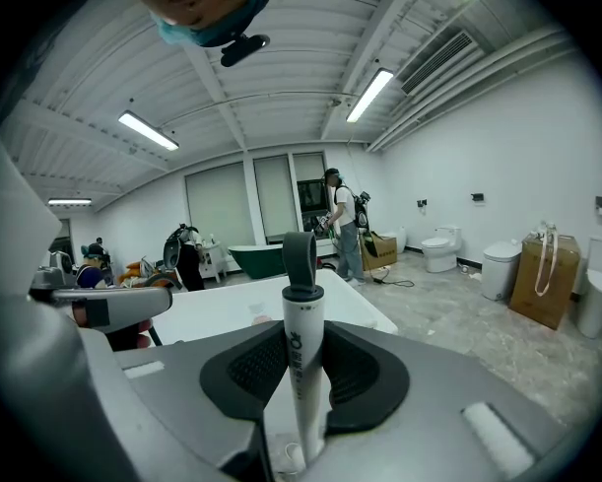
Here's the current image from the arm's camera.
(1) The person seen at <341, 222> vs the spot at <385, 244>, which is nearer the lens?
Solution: person seen at <341, 222>
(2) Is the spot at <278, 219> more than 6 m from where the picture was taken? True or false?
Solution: False
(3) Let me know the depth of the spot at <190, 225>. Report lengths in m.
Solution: 2.99
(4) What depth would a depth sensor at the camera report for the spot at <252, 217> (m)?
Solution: 3.15
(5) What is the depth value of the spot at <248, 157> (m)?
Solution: 2.93
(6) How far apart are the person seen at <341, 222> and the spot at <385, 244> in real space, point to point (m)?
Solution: 1.00
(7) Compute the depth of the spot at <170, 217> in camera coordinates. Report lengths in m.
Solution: 2.85
